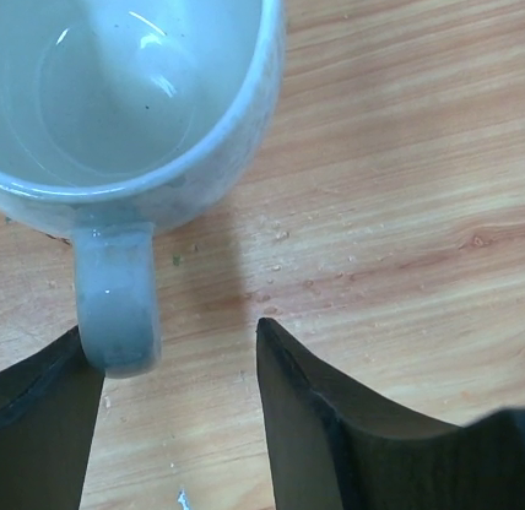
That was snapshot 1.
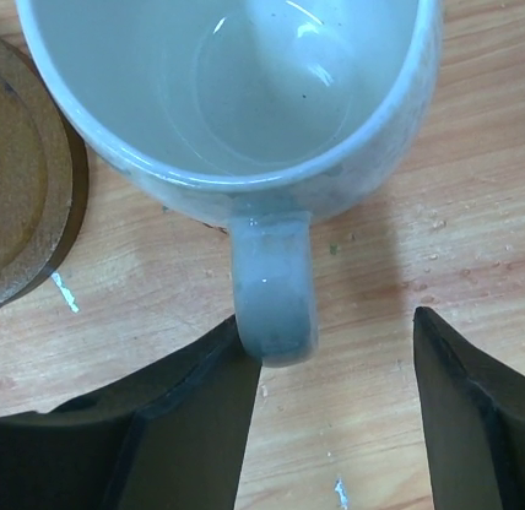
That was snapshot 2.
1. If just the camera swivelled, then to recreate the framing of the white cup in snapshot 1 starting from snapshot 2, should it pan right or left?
Right
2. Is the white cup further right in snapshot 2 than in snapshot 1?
Yes
